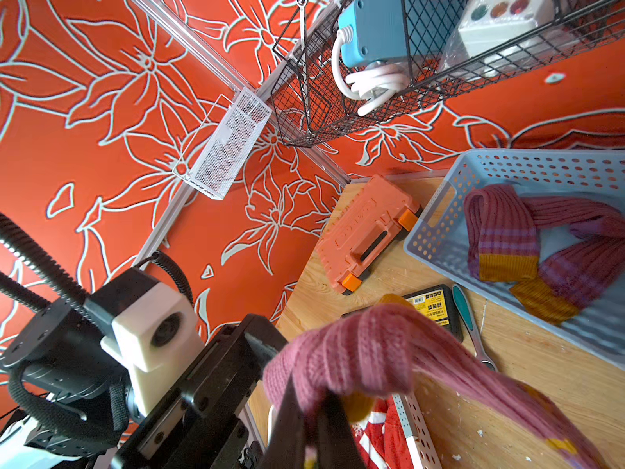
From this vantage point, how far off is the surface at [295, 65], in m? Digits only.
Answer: 0.530
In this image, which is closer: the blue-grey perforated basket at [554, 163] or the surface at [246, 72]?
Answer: blue-grey perforated basket at [554, 163]
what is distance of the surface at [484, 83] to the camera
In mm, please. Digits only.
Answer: 254
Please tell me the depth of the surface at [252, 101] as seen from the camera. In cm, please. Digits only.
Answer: 67.7
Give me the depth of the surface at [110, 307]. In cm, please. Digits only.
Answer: 14.5
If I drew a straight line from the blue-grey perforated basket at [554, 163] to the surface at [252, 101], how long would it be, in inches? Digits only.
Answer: 24.8
